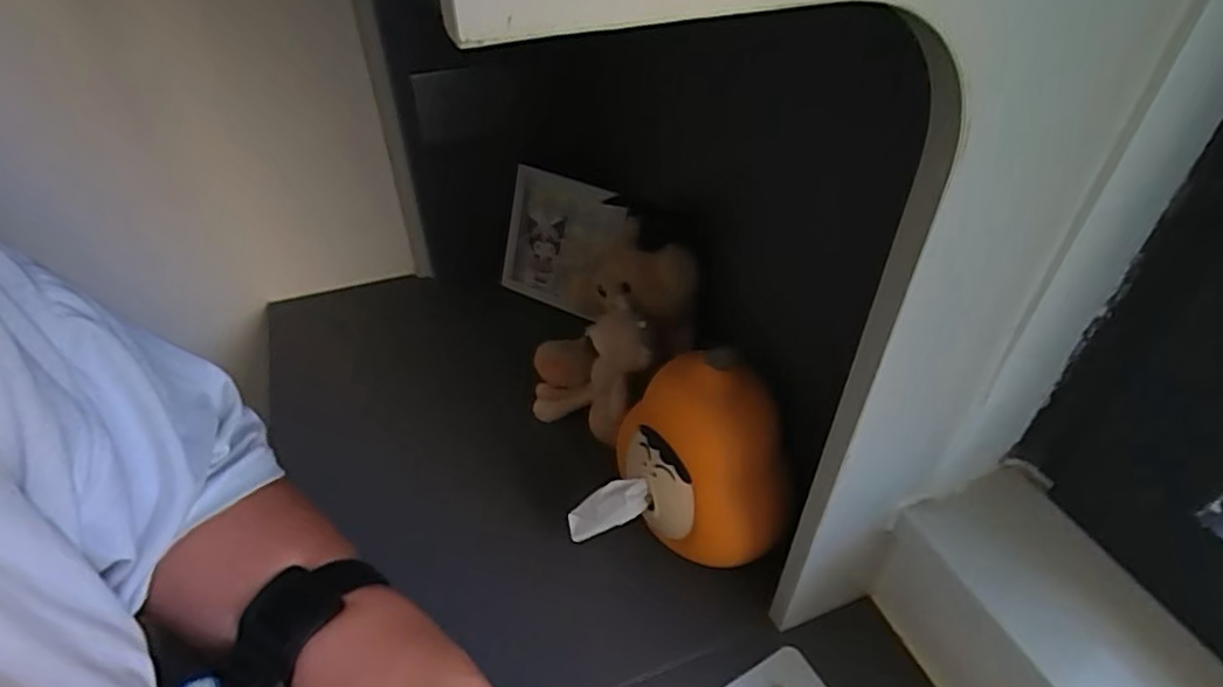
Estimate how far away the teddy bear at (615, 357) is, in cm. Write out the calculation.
Endpoints: (685, 248), (544, 422)
Actual span ≈ 24.2 cm
Apparent span = sqrt((685 - 544)^2 + (422 - 248)^2) = 224 px
Focal length ≈ 650 px
Distance = focal length * actual span / apparent span = 650 * 24.2 / 224 = 70.2 cm
